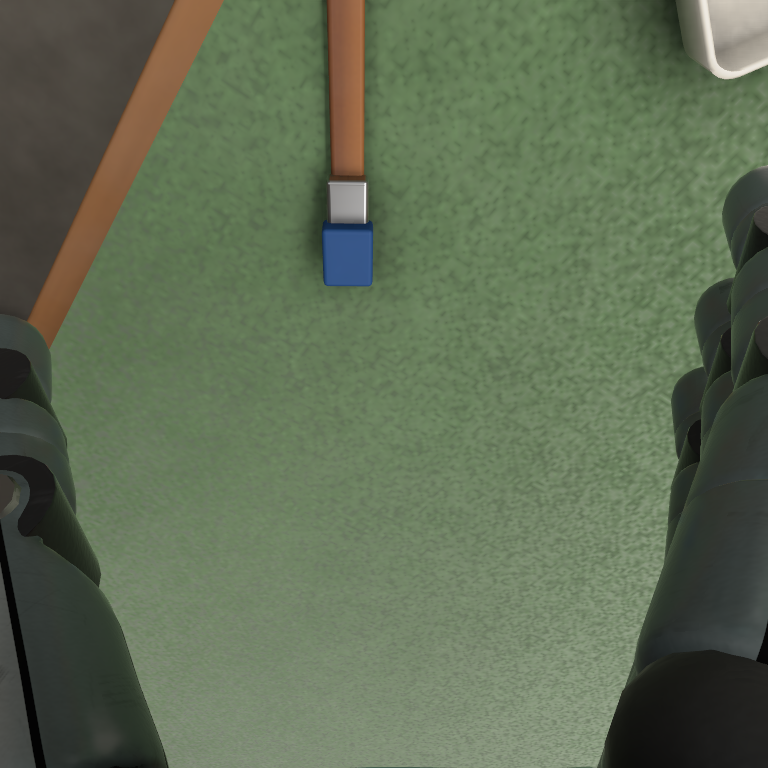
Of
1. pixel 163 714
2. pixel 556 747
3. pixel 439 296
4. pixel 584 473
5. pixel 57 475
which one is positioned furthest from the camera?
pixel 556 747

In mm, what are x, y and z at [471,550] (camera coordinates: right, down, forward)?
(58, 111, 464)

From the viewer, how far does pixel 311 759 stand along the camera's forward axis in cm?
65.6

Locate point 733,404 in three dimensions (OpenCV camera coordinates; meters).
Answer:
(0.034, 0.002, 0.067)

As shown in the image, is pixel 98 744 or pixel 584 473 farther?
pixel 584 473

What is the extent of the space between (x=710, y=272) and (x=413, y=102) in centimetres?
16.5

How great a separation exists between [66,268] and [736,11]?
0.982 ft

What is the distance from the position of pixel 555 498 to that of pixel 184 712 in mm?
383

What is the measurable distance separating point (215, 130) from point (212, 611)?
0.348 m

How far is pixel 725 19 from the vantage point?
261 mm

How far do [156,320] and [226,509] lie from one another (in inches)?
5.57

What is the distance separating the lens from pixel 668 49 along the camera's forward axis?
0.889 ft

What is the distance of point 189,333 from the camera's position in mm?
350

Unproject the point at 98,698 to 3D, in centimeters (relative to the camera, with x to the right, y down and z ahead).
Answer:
(-2.7, 2.9, 6.5)

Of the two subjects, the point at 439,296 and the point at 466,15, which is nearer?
the point at 466,15

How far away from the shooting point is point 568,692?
0.586 metres

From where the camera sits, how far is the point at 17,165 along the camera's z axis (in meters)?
1.066

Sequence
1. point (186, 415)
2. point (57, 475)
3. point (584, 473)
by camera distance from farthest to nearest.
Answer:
point (584, 473), point (186, 415), point (57, 475)

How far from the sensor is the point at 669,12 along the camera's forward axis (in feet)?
0.862

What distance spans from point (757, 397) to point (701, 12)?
0.735 ft

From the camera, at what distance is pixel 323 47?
0.268m

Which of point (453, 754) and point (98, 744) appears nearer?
point (98, 744)

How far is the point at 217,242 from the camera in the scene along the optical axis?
31.9 cm
